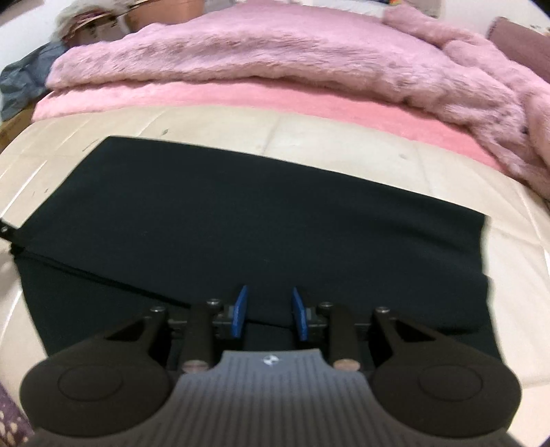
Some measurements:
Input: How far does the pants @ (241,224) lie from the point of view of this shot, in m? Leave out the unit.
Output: 0.181
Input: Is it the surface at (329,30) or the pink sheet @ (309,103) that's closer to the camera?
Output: pink sheet @ (309,103)
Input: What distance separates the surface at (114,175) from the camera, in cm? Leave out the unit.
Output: 24.0
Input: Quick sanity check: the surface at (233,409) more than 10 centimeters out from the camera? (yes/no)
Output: No.
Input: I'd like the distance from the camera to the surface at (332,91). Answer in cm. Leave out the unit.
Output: 37.0
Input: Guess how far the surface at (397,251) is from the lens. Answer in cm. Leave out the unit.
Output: 16.4
